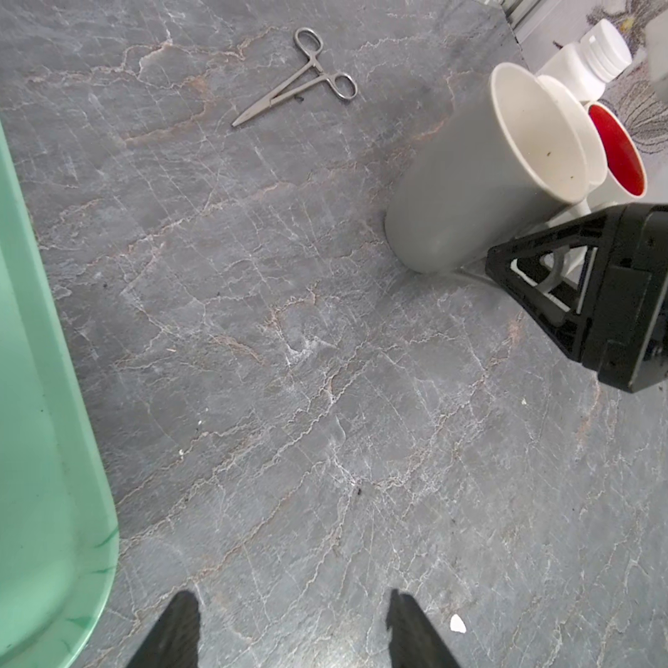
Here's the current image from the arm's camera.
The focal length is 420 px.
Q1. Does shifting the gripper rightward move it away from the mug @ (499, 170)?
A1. no

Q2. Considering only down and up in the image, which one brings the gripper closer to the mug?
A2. up

